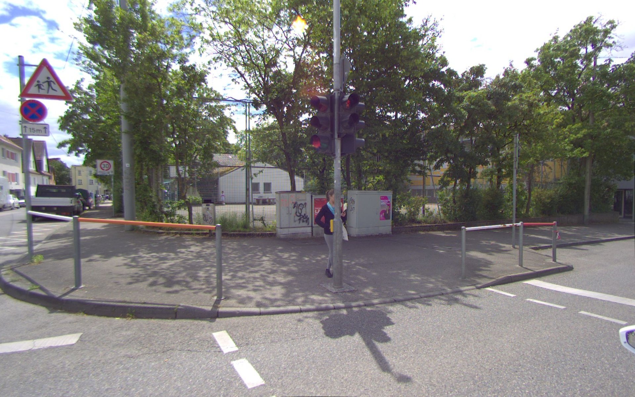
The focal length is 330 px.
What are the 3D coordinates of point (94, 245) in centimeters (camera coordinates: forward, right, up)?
(742, -513, -98)

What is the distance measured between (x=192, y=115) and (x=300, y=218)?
15.3 feet

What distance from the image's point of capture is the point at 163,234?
920 cm

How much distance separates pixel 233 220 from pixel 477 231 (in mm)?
9497

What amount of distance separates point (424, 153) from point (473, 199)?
528 cm

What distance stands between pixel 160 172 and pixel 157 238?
2.87m

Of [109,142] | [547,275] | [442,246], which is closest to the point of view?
[547,275]

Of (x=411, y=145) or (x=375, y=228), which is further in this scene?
(x=411, y=145)

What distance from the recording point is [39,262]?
5805 mm

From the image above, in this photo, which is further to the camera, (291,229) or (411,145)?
(411,145)

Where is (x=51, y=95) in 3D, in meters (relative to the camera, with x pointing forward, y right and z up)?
(6.20, -5.10, 1.92)

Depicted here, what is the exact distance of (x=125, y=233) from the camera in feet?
30.5

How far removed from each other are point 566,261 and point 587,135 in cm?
1849

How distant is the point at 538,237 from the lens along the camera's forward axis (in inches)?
482

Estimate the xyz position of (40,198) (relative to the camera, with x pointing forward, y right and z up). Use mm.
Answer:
(17115, -14694, 148)

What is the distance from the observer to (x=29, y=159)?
56.6 meters

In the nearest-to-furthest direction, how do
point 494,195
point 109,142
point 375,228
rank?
point 375,228, point 494,195, point 109,142

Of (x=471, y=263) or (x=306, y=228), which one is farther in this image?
(x=306, y=228)

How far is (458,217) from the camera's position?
15664 millimetres

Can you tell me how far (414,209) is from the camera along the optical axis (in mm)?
14448

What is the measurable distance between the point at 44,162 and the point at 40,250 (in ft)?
268

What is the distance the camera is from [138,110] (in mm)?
9523

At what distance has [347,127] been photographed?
5093 mm
